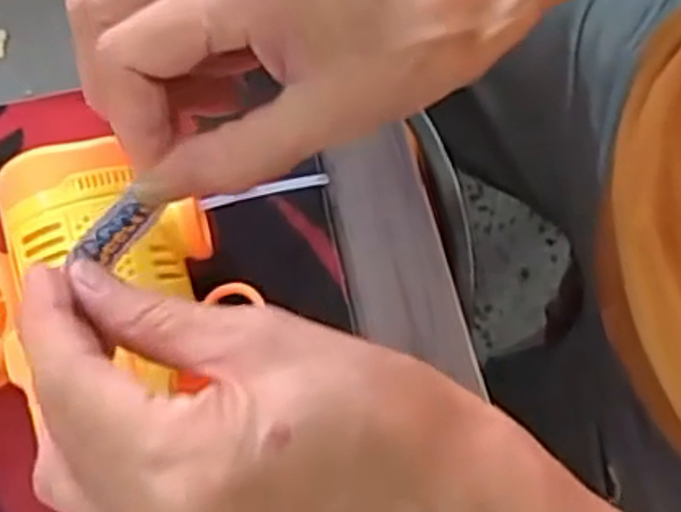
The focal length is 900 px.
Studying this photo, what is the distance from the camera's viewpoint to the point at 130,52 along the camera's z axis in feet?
0.80

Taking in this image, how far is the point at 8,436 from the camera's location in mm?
383

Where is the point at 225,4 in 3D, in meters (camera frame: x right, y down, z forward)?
(-0.030, -0.067, 0.237)

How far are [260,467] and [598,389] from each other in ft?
1.27

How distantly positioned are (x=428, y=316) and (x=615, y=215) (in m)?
0.12

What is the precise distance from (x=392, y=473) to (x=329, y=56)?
0.369 feet

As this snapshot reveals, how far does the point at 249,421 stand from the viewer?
228 mm

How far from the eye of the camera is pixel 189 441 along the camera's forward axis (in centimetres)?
22.1

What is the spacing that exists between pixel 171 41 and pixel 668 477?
0.42 metres

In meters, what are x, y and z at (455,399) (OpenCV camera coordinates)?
(0.032, 0.039, 0.255)

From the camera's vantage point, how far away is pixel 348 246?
0.37 m

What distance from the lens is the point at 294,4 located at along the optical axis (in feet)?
0.79

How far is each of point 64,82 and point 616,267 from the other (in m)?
0.27

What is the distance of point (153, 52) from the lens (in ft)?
0.79

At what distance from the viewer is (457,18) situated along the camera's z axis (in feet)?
0.87

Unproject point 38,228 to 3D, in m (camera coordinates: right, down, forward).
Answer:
(-0.103, -0.011, 0.329)

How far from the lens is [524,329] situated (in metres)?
1.06
